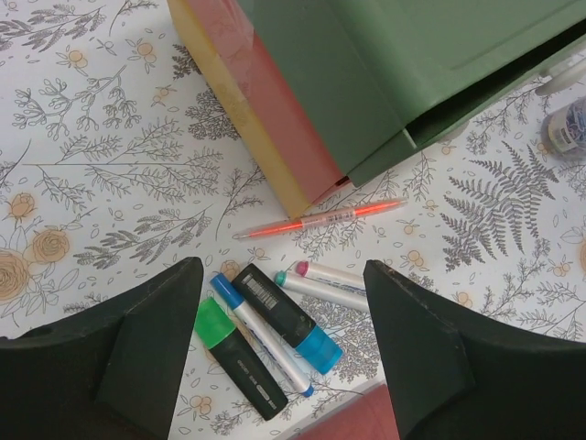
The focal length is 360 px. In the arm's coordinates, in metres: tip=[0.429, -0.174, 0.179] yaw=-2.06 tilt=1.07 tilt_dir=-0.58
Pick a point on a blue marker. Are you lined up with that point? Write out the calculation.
Blue marker: pixel (243, 311)
Where the gripper would land, going straight down: (255, 277)
Gap right in the picture ≈ -0.010 m
Gap up in the picture ≈ -0.027 m
Picture right, in the arm's axes = (cos(yaw), sin(yaw)) = (cos(-2.06), sin(-2.06)) = (-0.470, -0.883)
Picture up, in the arm's axes = (-sin(yaw), cos(yaw)) = (0.883, -0.470)
Move = gap right * picture right + gap up * picture up = -0.010 * (-0.470, -0.883) + (-0.027) * (0.883, -0.470) = (-0.019, 0.022) m
Goal = tip + move = (0.429, -0.174) + (-0.019, 0.022) = (0.410, -0.152) m
Distance to move = sqrt((-0.019)^2 + 0.022^2) = 0.029 m
Lined up (within 0.02 m)? 0.029 >= 0.02, so no
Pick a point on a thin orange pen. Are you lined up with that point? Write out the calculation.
Thin orange pen: pixel (346, 214)
Where the gripper would land, going straight down: (255, 277)
Gap right in the picture ≈ 0.079 m
Gap up in the picture ≈ 0.056 m
Picture right, in the arm's axes = (cos(yaw), sin(yaw)) = (cos(-2.06), sin(-2.06)) = (-0.470, -0.883)
Picture up, in the arm's axes = (-sin(yaw), cos(yaw)) = (0.883, -0.470)
Move = gap right * picture right + gap up * picture up = 0.079 * (-0.470, -0.883) + 0.056 * (0.883, -0.470) = (0.012, -0.096) m
Goal = tip + move = (0.429, -0.174) + (0.012, -0.096) = (0.441, -0.270) m
Distance to move = sqrt(0.012^2 + (-0.096)^2) = 0.097 m
Lined up (within 0.02 m)? 0.097 >= 0.02, so no
